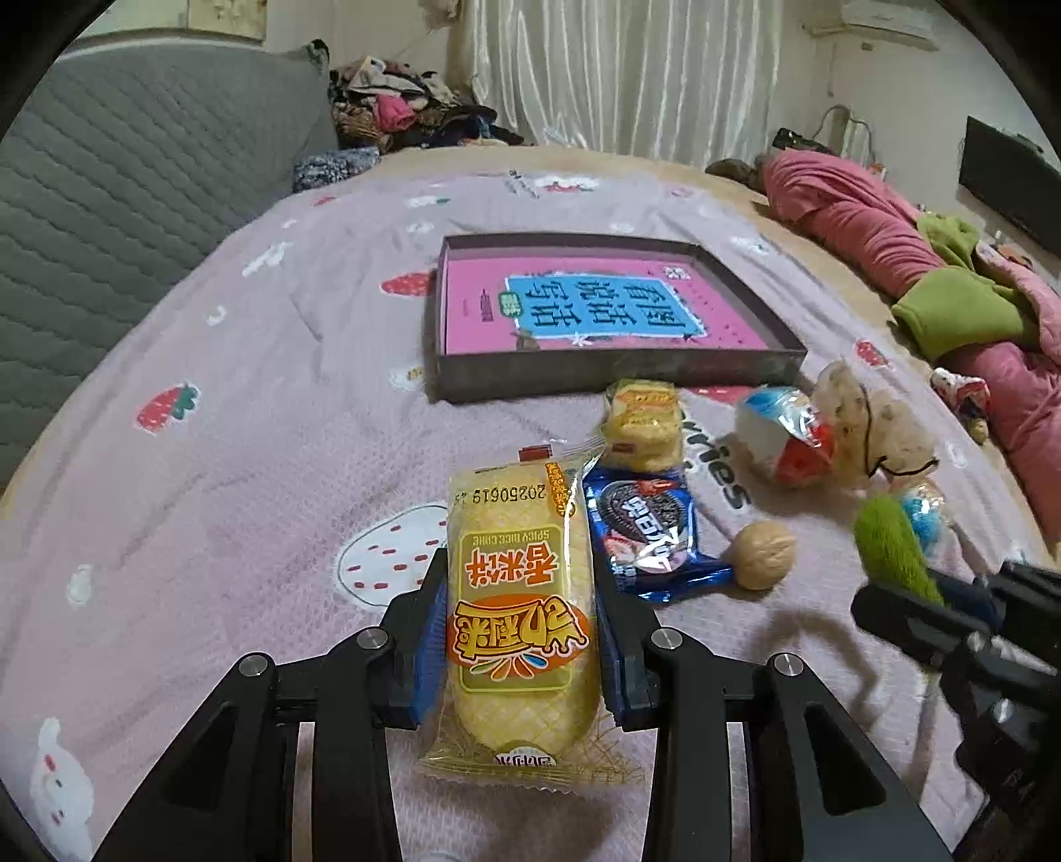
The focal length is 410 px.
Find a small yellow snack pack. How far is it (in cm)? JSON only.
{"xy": [643, 421], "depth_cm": 20.0}
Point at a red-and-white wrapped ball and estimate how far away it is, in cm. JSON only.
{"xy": [786, 434], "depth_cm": 18.7}
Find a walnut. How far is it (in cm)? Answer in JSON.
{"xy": [762, 554], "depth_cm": 16.0}
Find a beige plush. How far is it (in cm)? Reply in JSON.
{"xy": [869, 418], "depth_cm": 16.2}
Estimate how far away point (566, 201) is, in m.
0.573
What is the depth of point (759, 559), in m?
0.160
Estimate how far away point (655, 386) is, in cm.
24.3
